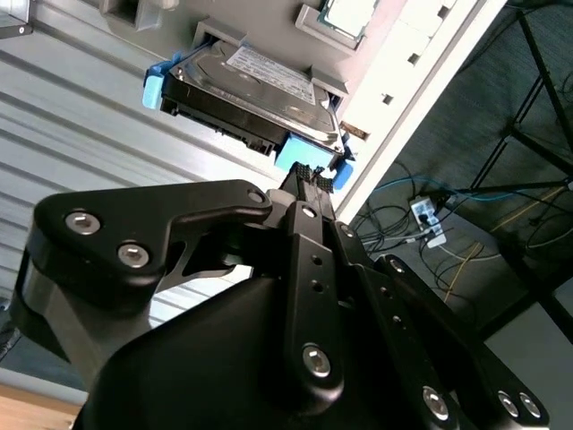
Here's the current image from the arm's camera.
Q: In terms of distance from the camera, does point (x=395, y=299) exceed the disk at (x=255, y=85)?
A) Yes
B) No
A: B
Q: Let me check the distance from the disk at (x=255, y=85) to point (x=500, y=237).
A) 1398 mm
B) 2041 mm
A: A
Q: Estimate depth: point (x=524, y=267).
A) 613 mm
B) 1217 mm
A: B
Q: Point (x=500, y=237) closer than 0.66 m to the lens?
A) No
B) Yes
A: A
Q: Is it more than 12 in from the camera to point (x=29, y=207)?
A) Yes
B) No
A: A
